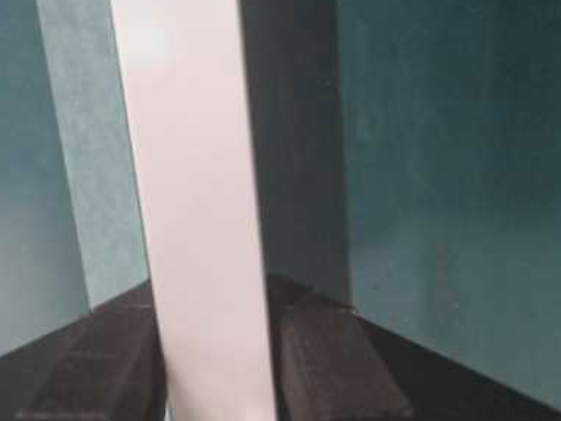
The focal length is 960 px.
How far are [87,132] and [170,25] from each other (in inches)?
1.59

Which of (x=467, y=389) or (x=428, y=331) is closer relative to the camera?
(x=467, y=389)

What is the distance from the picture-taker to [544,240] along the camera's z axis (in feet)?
0.548

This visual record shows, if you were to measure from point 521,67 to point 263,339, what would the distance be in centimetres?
6.3

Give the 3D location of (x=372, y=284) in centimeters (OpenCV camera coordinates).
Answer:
(1.6, 1.3, 17.0)

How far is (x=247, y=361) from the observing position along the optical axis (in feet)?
0.412

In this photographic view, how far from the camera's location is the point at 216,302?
12.3cm

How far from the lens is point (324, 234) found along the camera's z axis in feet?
0.546

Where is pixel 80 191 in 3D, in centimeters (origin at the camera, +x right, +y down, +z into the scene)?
(-3.2, -0.3, 15.2)

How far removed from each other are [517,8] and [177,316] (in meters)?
0.072

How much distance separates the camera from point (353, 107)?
0.512ft

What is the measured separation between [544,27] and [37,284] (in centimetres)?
9.5

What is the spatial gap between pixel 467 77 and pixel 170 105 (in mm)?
59

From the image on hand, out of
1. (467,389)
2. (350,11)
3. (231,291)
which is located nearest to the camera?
(467,389)

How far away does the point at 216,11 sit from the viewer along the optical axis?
0.110m

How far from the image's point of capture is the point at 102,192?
152mm

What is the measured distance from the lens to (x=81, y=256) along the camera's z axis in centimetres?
16.6

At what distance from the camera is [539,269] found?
0.169 metres

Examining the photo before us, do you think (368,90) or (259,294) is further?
(368,90)

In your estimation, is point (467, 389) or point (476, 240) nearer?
point (467, 389)

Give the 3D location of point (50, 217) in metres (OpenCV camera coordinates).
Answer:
(-0.039, 0.001, 0.163)

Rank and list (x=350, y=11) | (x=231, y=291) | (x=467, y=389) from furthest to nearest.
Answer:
(x=350, y=11), (x=231, y=291), (x=467, y=389)
